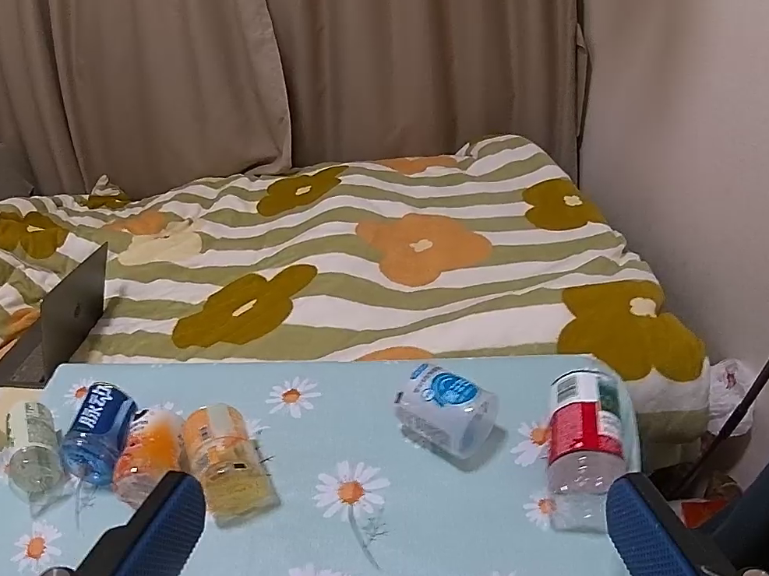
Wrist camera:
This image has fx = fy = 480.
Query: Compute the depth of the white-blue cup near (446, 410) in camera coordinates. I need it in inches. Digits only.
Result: 15.0
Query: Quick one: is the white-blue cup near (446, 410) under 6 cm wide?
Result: No
